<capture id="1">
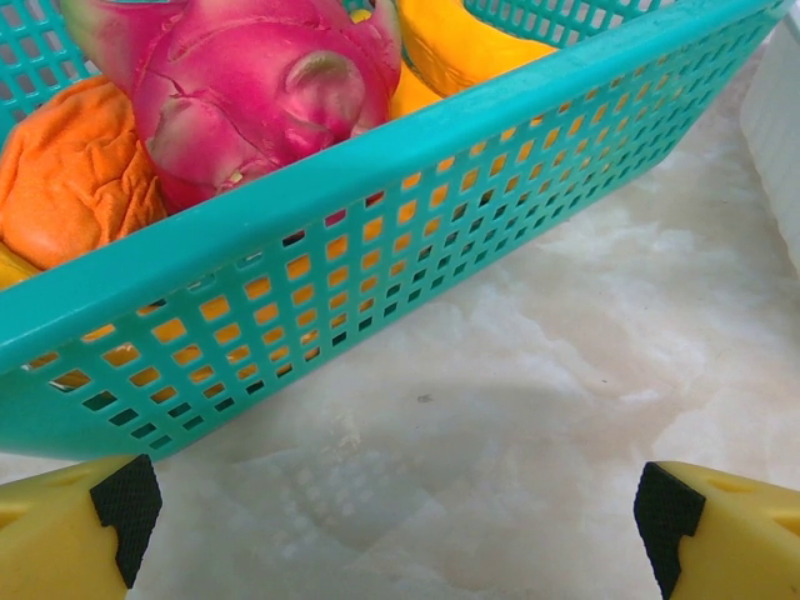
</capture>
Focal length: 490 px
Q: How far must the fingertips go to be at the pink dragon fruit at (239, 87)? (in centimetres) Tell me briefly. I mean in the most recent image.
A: Around 12.5 centimeters, I'd say.
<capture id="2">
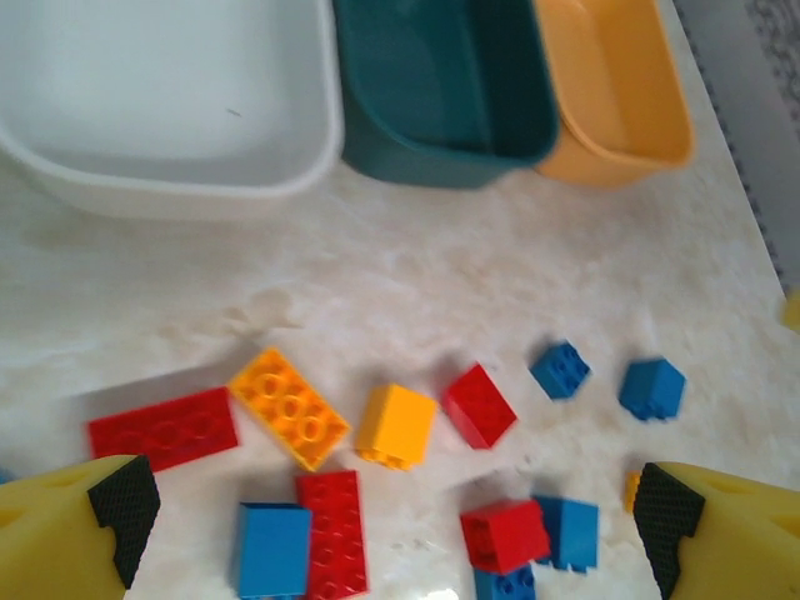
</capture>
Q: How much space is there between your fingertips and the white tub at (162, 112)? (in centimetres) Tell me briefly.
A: approx 28.4 centimeters
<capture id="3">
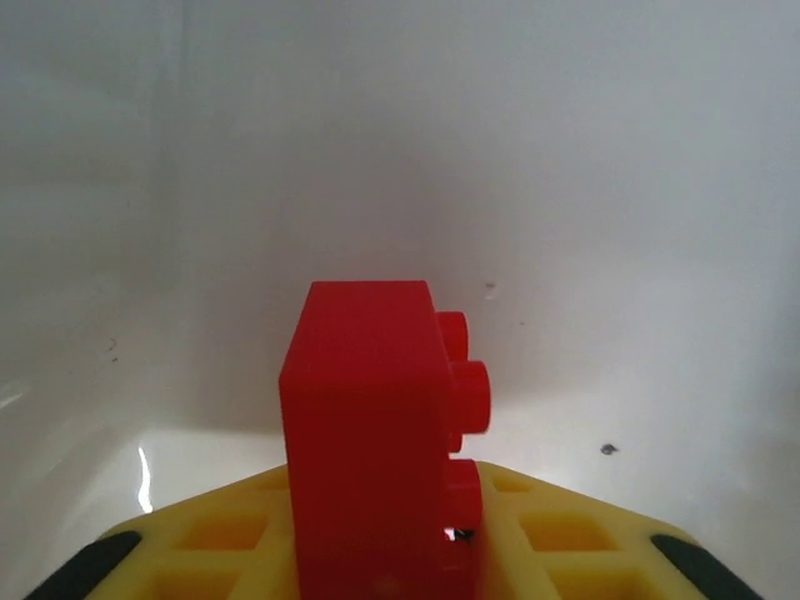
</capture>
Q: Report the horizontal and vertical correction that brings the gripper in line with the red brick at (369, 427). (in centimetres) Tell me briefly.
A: That's 0.3 centimeters left and 3.5 centimeters up.
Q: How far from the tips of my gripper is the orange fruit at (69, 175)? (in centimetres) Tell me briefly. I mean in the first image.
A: Close to 15.6 centimeters.
